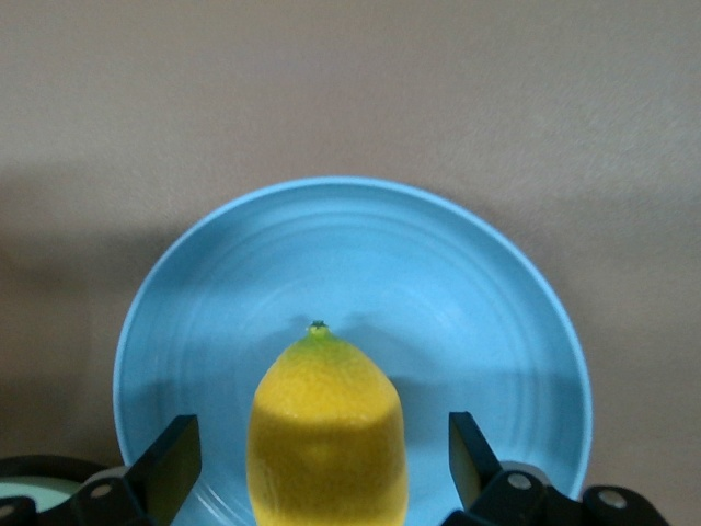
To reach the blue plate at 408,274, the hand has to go right.
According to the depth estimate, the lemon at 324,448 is 5 inches from the camera.
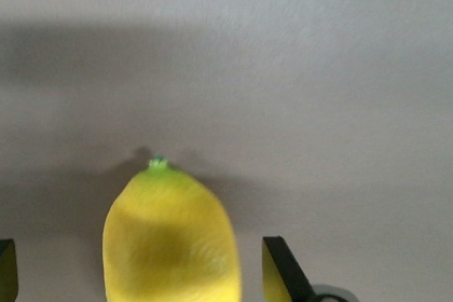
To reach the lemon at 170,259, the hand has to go right.
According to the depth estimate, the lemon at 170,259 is 6 inches from the camera.
